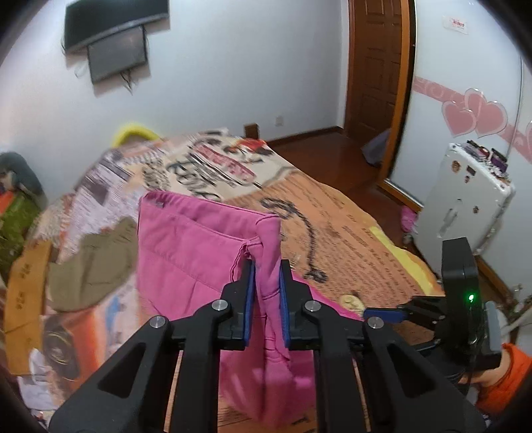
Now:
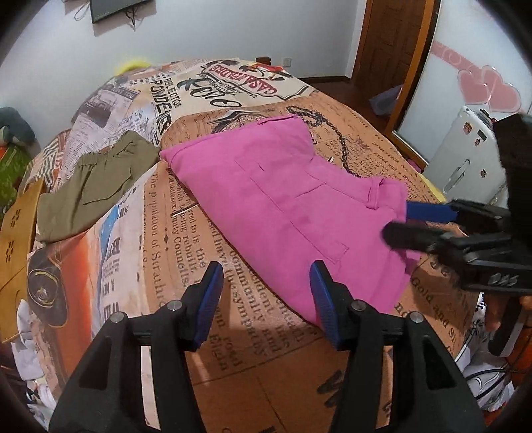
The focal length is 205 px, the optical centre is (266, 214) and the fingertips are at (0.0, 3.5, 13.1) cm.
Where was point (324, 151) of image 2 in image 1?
[292, 248]
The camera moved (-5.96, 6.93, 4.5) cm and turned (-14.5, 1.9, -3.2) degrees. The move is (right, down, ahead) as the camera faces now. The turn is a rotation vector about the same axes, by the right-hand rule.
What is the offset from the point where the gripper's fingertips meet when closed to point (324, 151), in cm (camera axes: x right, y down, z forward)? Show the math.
Same point in image 1: (292, 248)
Lens distortion: too large to triangulate
Estimated depth ≈ 29.9 cm
Right of the camera ≈ 9.0 cm
Down from the camera ≈ -9.8 cm
From the fingertips = (right, down, depth) - fingertips = (9.0, -9.8, 29.9) - (0.0, 3.5, 13.1) = (9.0, -13.3, 16.8) cm
Would closing now pinch that exact spot? no
